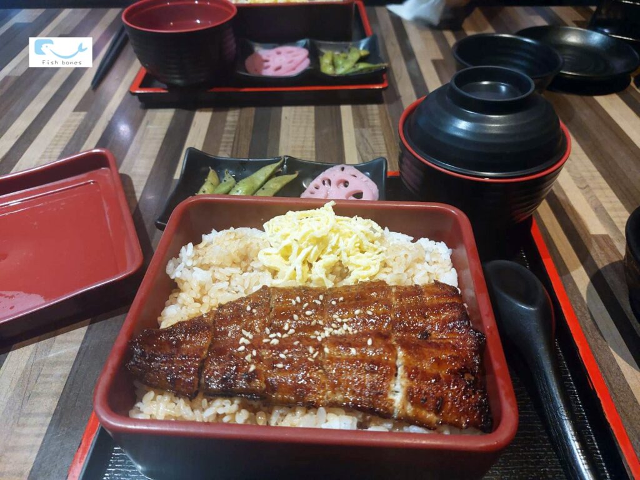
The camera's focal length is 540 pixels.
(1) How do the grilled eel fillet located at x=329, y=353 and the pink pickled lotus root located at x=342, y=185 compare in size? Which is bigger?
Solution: the grilled eel fillet
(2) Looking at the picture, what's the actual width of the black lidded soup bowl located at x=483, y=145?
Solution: approximately 3.6 inches
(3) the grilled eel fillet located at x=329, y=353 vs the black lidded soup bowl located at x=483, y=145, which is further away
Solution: the black lidded soup bowl
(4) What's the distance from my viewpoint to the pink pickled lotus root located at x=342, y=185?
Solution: approximately 14.6 inches
